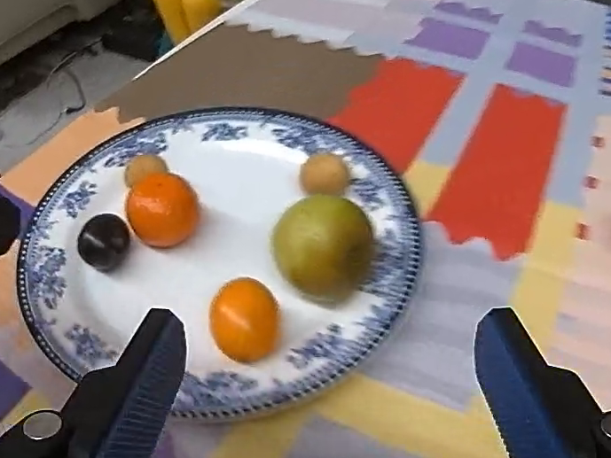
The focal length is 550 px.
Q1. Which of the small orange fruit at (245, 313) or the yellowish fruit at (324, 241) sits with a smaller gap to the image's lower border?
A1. the small orange fruit

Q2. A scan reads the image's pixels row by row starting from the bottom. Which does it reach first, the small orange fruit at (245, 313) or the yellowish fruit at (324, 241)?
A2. the small orange fruit

